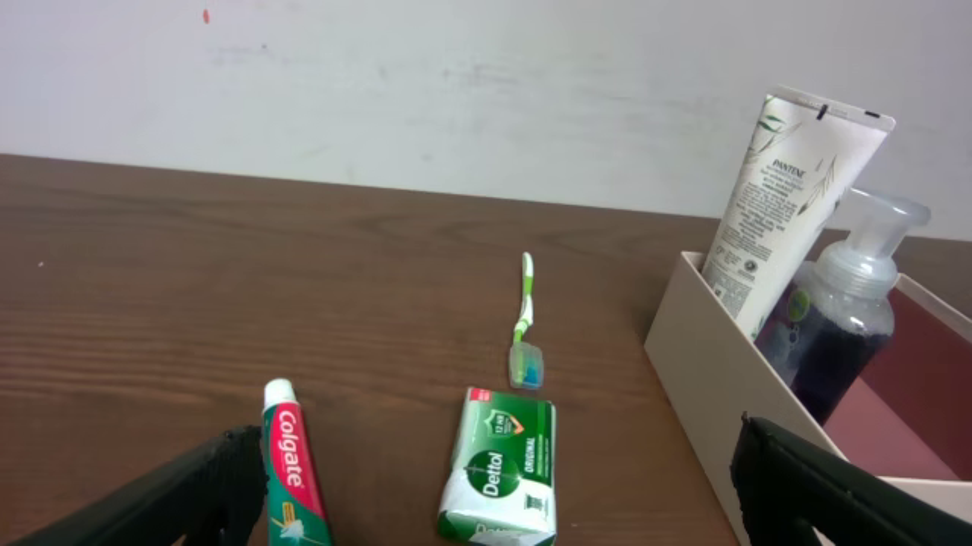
Would choosing the toothpaste tube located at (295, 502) be an error if the request was for whichever of the toothpaste tube and the spray bottle located at (828, 331) is further left in the image? no
If the wrist camera were rolled a half turn about its viewing axis before the shot, which side of the toothpaste tube would the spray bottle located at (828, 331) appear on, left or right? left
Scanning the photo bottom row first and moving up, which gets encountered earlier, the spray bottle located at (828, 331) or the toothpaste tube? the toothpaste tube
